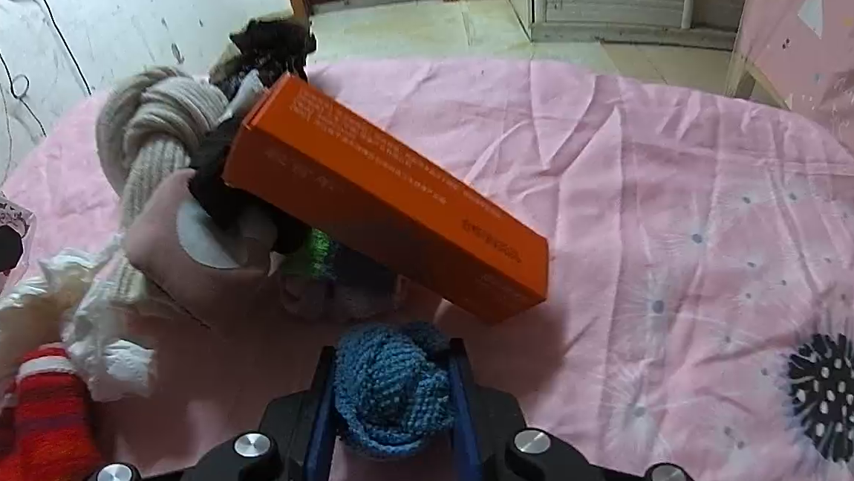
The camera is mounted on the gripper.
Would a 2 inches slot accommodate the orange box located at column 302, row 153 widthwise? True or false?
True
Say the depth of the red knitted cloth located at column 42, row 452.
That's 9.8 centimeters.
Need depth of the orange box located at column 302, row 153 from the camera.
It's roughly 9.9 centimeters from the lens.
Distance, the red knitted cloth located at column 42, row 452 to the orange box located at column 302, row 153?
approx 12.0 centimeters
